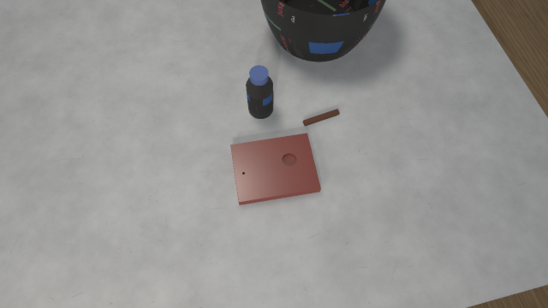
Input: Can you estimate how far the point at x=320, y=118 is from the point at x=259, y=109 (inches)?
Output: 4.3
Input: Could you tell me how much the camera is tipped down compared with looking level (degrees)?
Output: 64
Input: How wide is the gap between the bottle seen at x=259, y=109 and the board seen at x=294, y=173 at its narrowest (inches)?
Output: 1.9
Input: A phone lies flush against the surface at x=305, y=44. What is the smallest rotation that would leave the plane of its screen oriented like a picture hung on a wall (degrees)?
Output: 12
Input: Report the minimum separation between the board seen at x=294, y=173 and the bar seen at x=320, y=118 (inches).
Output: 0.8
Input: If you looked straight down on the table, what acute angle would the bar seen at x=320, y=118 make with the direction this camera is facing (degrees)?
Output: 69
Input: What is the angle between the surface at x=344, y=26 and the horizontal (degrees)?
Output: 87
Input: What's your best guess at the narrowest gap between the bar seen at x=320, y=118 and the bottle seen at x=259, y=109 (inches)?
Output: 2.3
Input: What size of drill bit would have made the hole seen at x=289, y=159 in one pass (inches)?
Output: 0.9
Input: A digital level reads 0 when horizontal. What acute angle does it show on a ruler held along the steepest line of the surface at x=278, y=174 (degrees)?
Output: 0
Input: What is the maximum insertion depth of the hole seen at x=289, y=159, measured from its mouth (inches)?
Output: 0.3
